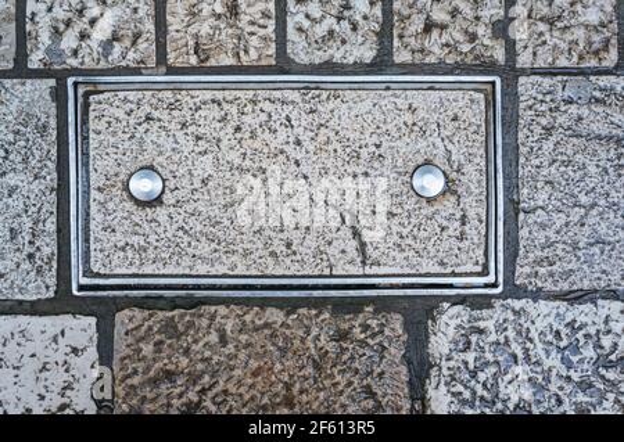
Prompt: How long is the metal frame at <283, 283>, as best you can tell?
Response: 49.9 centimeters.

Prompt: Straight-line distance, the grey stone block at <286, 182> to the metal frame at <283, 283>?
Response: Straight line: 11.8 centimeters.

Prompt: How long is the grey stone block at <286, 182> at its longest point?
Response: That's around 46.1 centimeters.

